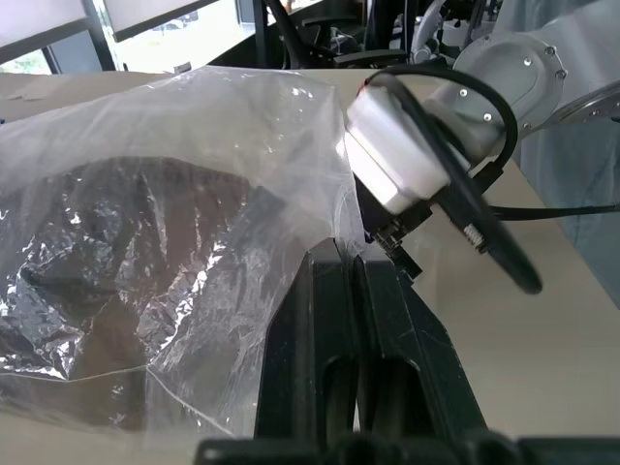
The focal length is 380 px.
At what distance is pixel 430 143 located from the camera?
5.86 inches

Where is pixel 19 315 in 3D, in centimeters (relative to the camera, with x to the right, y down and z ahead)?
(-11.5, 3.2, 14.9)

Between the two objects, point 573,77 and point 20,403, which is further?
point 573,77

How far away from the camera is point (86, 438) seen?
0.477ft

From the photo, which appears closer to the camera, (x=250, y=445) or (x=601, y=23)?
(x=250, y=445)

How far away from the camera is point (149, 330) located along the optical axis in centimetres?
13.9

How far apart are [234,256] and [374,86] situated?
9.4 cm

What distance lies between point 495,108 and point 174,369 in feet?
0.642

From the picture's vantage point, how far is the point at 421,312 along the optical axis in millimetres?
69

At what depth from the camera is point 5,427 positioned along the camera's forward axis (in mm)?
147

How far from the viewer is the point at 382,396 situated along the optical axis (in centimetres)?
6.4

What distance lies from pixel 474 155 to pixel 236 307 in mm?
145

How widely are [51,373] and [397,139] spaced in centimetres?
17.0

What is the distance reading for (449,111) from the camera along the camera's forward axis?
0.197m

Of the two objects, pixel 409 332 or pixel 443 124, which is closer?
pixel 409 332

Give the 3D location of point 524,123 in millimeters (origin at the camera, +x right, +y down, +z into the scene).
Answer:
(122, -63, 216)

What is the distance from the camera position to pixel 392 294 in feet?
0.231
